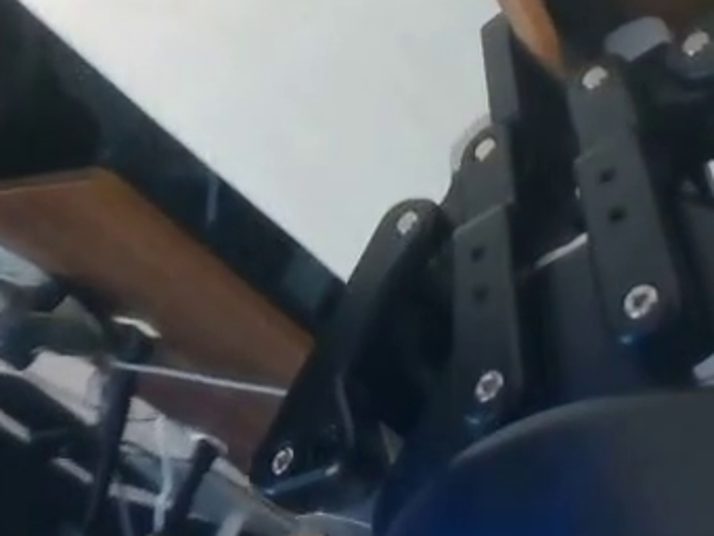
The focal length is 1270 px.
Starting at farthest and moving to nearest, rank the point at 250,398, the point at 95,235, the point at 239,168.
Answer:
the point at 250,398 → the point at 95,235 → the point at 239,168

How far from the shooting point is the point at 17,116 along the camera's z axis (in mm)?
1090

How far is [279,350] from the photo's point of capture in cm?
89.7

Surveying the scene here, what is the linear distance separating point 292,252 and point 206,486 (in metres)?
0.80

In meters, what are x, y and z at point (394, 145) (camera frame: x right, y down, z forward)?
(0.015, -0.048, 0.497)

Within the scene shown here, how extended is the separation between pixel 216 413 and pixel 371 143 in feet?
2.11

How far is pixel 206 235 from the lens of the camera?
820 millimetres

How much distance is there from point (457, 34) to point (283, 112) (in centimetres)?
12.0

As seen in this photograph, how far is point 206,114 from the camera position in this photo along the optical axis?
0.55 metres

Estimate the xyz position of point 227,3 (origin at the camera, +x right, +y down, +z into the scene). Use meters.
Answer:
(-0.047, -0.097, 0.462)

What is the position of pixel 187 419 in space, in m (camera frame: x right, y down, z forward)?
(-0.156, 0.139, 1.184)

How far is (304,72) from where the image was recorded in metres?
0.48

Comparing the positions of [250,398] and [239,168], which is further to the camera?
[250,398]

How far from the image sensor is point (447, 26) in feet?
1.35

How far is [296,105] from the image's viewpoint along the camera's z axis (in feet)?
1.66

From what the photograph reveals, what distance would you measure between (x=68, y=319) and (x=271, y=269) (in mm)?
232

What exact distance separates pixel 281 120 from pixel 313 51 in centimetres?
6.3

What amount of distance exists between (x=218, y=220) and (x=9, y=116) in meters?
0.39

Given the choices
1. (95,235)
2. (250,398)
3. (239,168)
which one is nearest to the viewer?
(239,168)

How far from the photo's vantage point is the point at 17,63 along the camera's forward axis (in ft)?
3.72

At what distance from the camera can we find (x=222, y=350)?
3.122 feet
